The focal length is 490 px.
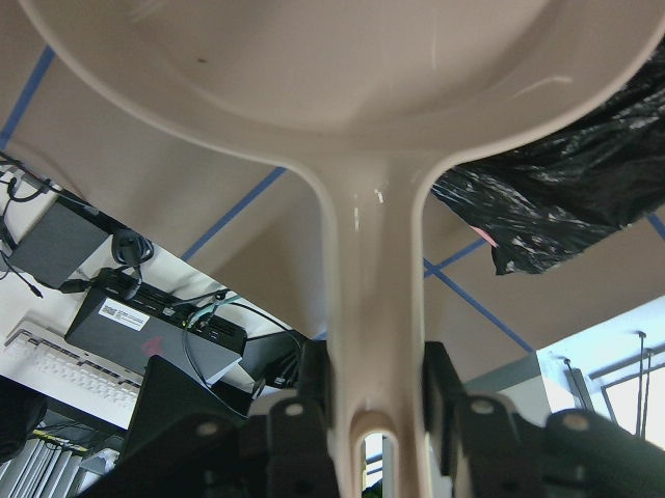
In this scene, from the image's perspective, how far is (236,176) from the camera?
0.555m

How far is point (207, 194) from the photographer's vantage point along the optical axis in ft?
1.887

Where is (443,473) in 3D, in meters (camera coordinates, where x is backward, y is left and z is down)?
(-0.127, -0.027, 0.059)

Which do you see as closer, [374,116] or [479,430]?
[479,430]

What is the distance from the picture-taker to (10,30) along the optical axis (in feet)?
1.491

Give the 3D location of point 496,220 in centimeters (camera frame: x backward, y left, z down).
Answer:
(-44.5, -14.2, -2.5)

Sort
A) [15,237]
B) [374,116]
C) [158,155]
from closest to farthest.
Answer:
[374,116], [158,155], [15,237]

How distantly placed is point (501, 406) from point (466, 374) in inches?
28.50

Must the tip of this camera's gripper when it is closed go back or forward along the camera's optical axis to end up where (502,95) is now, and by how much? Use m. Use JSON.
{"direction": "forward", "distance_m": 0.030}

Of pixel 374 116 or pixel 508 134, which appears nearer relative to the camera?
pixel 508 134

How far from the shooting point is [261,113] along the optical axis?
194mm

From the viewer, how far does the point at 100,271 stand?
75.9 cm

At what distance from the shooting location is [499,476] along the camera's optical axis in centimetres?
7.9

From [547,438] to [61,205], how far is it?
697 mm

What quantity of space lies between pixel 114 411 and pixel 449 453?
1059 mm

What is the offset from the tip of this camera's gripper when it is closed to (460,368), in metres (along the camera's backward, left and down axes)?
(-0.625, -0.182, 0.157)

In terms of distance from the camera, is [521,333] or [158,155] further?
[521,333]

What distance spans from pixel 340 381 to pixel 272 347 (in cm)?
76.5

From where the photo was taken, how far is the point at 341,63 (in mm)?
195

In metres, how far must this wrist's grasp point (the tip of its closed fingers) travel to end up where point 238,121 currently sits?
0.100

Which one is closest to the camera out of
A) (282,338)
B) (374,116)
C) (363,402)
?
(363,402)

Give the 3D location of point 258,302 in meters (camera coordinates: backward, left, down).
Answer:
(-0.700, 0.119, 0.078)

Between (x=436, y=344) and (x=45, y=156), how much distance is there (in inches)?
22.01

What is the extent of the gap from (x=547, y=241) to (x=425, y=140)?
0.334m

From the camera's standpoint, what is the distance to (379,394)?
14.5 centimetres

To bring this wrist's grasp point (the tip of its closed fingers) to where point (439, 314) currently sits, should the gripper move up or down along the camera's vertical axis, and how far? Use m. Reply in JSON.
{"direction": "down", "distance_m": 0.057}

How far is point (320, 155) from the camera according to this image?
0.153 metres
